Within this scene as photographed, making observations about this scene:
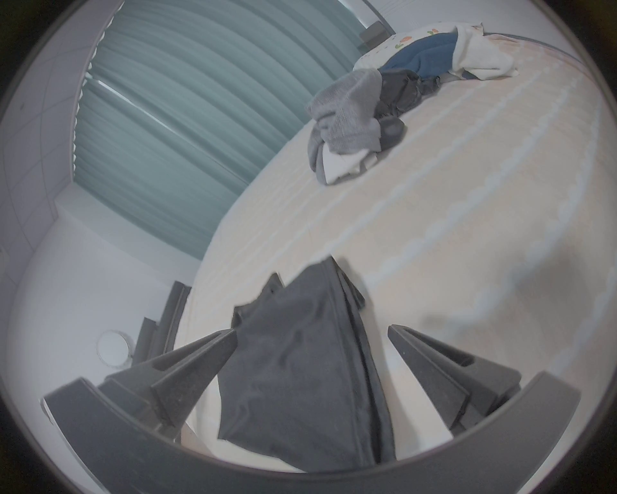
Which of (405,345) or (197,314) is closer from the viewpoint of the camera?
(405,345)

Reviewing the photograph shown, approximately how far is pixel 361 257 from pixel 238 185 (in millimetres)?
1662

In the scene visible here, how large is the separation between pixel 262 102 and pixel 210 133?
525 millimetres

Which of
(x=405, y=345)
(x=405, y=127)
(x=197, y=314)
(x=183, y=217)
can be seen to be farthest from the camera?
(x=183, y=217)

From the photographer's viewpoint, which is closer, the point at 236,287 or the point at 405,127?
the point at 405,127

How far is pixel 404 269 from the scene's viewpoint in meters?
0.143

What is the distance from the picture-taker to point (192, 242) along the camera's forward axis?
2.025 m

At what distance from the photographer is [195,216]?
1.738 meters

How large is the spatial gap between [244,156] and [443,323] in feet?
5.446

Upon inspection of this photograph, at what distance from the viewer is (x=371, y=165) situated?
245 mm

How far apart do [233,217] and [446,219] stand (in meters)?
1.051

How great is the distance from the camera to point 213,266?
74.3 cm

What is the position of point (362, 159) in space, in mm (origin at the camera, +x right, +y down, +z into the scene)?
(83, -135, 231)

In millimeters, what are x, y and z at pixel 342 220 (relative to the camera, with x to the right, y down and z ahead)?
(50, -40, 238)

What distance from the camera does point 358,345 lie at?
131 millimetres

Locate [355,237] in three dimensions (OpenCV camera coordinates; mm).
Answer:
(60, -12, 205)

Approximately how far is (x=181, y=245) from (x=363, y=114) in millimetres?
2642

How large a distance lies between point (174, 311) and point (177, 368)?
100.52 inches

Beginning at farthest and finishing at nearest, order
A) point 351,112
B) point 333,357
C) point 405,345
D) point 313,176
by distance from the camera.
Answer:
point 313,176, point 351,112, point 333,357, point 405,345

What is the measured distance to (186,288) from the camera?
79.85 inches

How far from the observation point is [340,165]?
256 mm

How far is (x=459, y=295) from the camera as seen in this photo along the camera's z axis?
0.098 m

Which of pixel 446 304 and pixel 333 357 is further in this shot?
pixel 333 357
